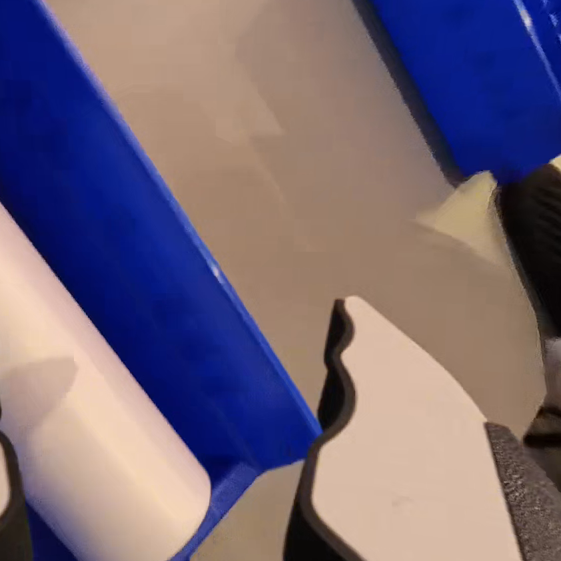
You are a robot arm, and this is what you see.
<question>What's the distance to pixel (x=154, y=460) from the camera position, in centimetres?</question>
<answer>21.7 cm</answer>
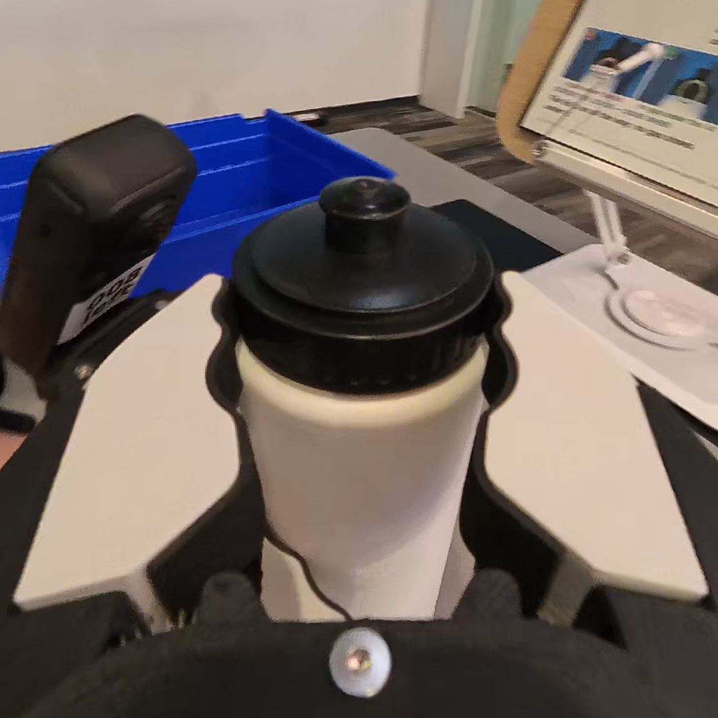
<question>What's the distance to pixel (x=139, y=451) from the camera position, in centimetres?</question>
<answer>8.0 cm</answer>
